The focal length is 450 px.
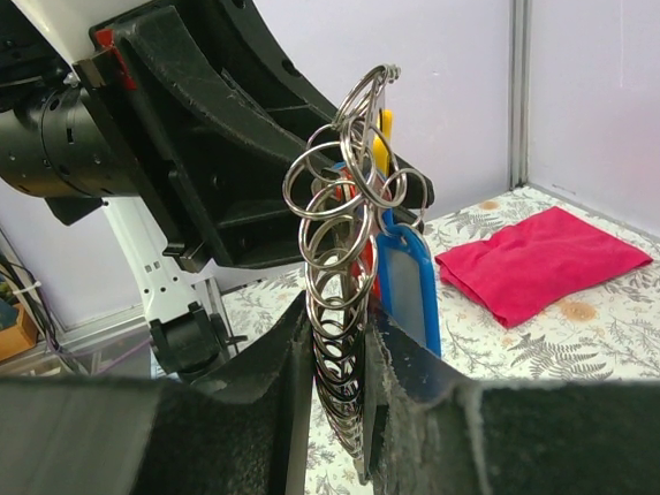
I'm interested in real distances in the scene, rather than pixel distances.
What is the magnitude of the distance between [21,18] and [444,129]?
2.817 ft

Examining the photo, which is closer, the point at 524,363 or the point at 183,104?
the point at 183,104

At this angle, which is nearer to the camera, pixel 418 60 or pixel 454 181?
pixel 418 60

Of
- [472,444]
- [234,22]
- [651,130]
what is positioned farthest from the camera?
[651,130]

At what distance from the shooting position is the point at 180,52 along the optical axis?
0.148 m

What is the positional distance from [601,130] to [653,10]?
0.207 metres

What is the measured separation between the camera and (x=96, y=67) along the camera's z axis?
0.143 metres

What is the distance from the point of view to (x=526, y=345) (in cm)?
60.0

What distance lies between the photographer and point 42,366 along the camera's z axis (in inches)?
30.13

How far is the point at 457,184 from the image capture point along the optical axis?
39.98 inches

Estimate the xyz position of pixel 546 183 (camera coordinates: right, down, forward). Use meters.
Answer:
(0.482, -0.142, 0.987)

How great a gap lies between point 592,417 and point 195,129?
0.155 meters

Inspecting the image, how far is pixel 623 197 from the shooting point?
0.809m

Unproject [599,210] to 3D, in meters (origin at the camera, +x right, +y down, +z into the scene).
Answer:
(0.528, -0.073, 0.864)

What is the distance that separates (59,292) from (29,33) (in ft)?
2.421

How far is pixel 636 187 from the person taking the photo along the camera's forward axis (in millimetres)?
777

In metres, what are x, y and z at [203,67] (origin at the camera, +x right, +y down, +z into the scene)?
(-0.043, -0.061, 0.153)

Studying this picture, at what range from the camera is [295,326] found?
0.110 meters

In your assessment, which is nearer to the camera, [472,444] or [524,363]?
[472,444]

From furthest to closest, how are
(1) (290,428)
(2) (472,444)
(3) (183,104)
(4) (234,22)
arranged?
(4) (234,22) > (3) (183,104) > (1) (290,428) > (2) (472,444)

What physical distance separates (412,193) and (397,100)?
0.755 metres

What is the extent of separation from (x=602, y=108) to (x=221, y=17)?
2.719ft

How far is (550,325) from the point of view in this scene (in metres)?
0.623
